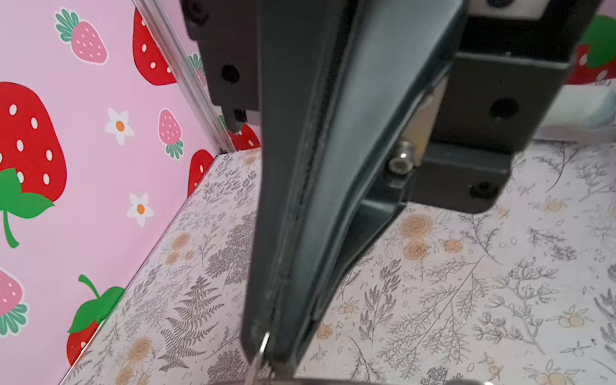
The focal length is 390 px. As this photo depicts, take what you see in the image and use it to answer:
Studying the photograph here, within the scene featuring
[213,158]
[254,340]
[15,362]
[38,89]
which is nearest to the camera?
[254,340]

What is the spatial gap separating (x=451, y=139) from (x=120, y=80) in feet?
2.414

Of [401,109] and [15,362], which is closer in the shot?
[401,109]

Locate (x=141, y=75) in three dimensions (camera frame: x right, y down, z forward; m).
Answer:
(-0.335, -0.213, 0.764)

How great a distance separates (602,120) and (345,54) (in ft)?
1.701

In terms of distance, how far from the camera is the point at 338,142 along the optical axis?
8.2cm

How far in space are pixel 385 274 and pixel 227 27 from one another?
400 mm

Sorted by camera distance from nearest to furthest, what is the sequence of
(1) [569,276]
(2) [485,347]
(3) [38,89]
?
(2) [485,347] → (1) [569,276] → (3) [38,89]

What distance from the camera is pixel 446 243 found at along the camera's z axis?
1.571 feet

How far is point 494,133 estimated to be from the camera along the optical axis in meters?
0.125

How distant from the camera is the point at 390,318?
42.6 cm

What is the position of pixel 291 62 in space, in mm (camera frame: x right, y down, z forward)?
(-5, -26, 89)

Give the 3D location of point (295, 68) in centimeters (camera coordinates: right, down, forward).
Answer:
(-0.4, -2.4, 8.8)

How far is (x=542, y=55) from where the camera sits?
11.2cm

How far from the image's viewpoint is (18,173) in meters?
0.535

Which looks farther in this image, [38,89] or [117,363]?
[38,89]

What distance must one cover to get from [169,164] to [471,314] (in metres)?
0.631

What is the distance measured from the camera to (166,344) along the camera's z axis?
50.5cm

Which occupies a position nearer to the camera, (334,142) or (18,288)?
(334,142)

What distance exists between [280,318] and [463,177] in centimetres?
7.9

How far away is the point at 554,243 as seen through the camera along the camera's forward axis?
433 mm

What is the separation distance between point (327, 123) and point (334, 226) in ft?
0.066

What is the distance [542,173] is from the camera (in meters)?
0.513
